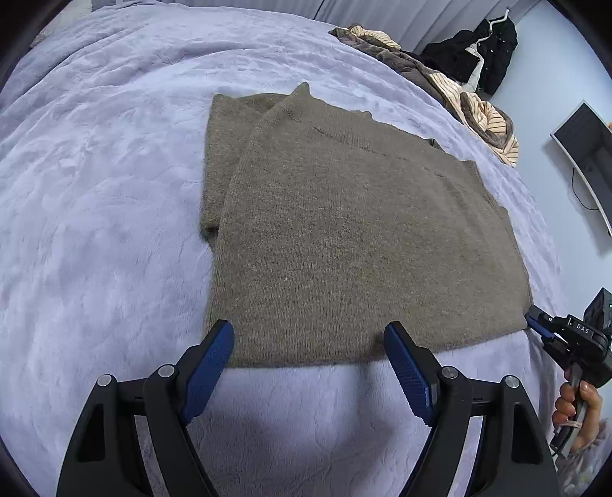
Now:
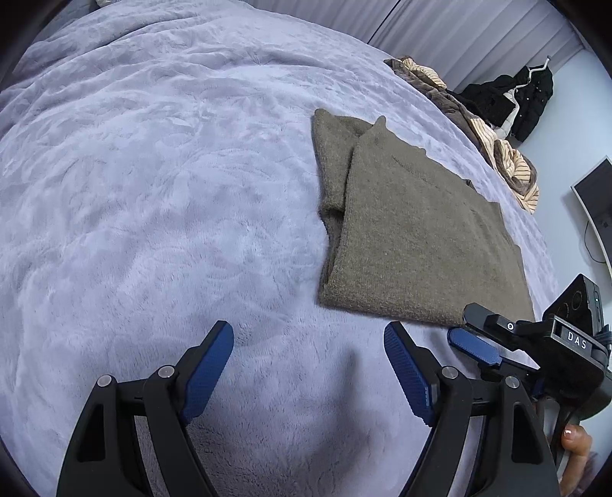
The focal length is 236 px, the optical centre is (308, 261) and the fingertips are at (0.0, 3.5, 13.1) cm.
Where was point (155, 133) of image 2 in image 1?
[45, 185]
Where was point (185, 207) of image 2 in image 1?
[58, 269]
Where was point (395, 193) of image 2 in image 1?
[311, 179]
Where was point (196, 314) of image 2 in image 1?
[73, 388]
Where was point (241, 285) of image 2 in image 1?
[107, 353]
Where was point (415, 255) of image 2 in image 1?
[340, 266]
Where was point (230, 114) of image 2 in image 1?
[114, 136]
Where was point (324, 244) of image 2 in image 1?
[208, 278]
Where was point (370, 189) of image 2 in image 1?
[270, 183]
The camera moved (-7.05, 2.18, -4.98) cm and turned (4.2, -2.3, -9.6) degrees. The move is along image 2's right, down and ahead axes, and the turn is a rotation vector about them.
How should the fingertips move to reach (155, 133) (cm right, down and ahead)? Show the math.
In image 1: (45, 185)
Lens distortion: too large to triangulate
Depth by eye ≈ 15.8 cm
Right of the camera ≈ -13.9 cm
Down from the camera ≈ -11.6 cm
From the fingertips = (right, down, depth) - fingertips = (-13.9, -11.6, 15.8) - (0.0, 3.5, 13.1) = (-13.9, -15.1, 2.7) cm
If I closed now, would that point be between the fingertips? no
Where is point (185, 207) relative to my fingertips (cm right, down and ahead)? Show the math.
In image 1: (58, 269)
Lens distortion: too large to triangulate
Depth by eye ≈ 14.2 cm
Right of the camera ≈ -8.3 cm
Down from the camera ≈ -3.6 cm
From the fingertips = (right, down, depth) - fingertips = (-8.3, -3.6, 14.2) - (0.0, 3.5, 13.1) = (-8.3, -7.1, 1.1) cm
If I closed now, would that point be between the fingertips? no
